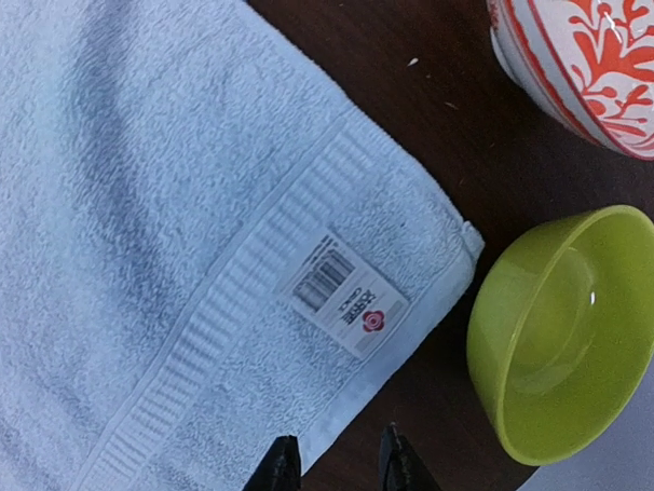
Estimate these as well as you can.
Prompt: What lateral correction lines the TCP up with the towel located at (194, 202)? Tell me briefly.
Response: Around 0.051 m to the left.

Prompt: Please find the distance between the lime-green bowl located at (566, 323) and the gripper's fingertips. Tell me briefly.
Response: 0.138 m away.

Prompt: Are the gripper fingertips closer than 0.1 m to the round red-patterned white bowl located at (593, 59)? Write 1 for yes and 0 for no.
Response: 0

Prompt: How far does the arm still need to advance before the fingertips are even with the towel located at (194, 202)? Tell me briefly.
Response: 0.055 m more.

